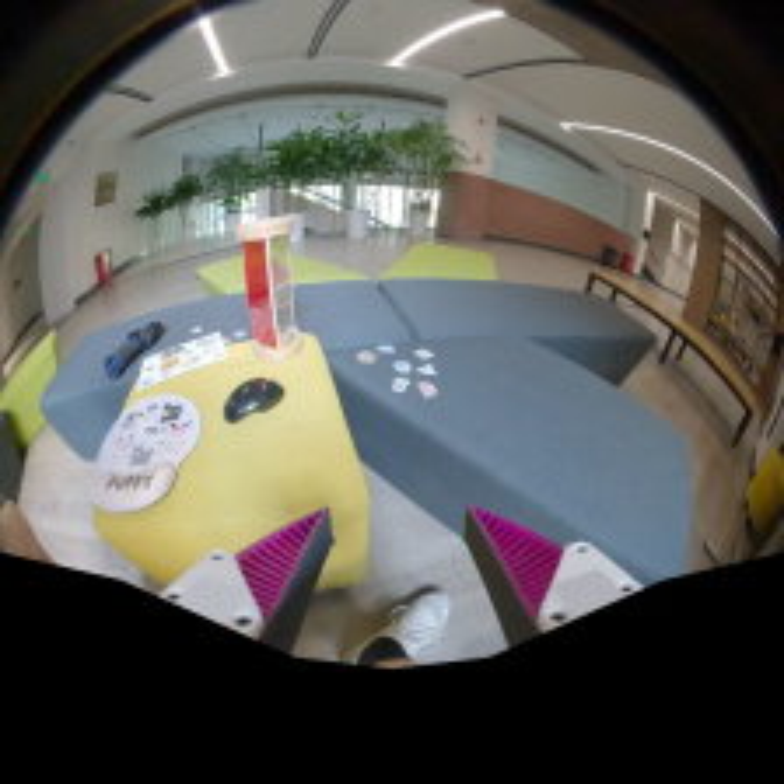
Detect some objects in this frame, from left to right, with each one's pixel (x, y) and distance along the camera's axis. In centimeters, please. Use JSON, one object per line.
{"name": "green potted plant", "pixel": [183, 194], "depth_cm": 402.1}
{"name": "sticker sheet", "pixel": [201, 351], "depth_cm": 55.2}
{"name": "green ottoman", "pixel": [215, 278], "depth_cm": 112.0}
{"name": "green potted plant", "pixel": [232, 176], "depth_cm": 431.3}
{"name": "black computer mouse", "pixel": [257, 393], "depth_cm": 43.2}
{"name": "green potted plant", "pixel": [299, 159], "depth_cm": 287.6}
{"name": "green potted plant", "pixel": [358, 155], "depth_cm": 317.6}
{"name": "white shoe", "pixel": [421, 624], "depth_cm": 48.4}
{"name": "green ottoman", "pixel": [425, 260], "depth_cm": 140.4}
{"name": "green potted plant", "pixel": [428, 152], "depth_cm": 335.3}
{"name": "blue upholstered bench", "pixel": [516, 428], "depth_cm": 50.2}
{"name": "blue upholstered bench", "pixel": [593, 334], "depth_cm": 91.0}

